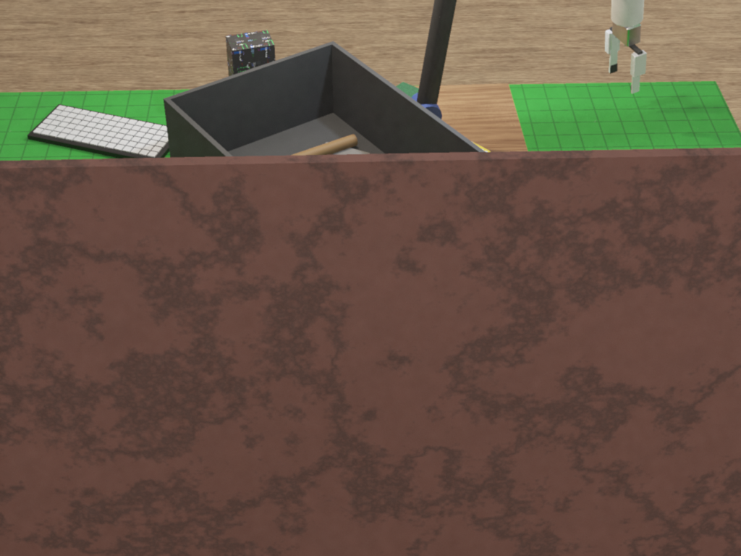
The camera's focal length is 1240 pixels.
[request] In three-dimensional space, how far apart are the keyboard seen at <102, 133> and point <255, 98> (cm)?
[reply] 34 centimeters.
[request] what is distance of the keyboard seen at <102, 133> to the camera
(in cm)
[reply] 261 centimeters.
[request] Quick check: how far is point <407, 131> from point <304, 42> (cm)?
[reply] 179 centimeters.
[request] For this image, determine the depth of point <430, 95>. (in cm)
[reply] 250 centimeters.
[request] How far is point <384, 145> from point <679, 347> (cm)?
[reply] 80 centimeters.
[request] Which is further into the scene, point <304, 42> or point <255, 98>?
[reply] Point <304, 42>.
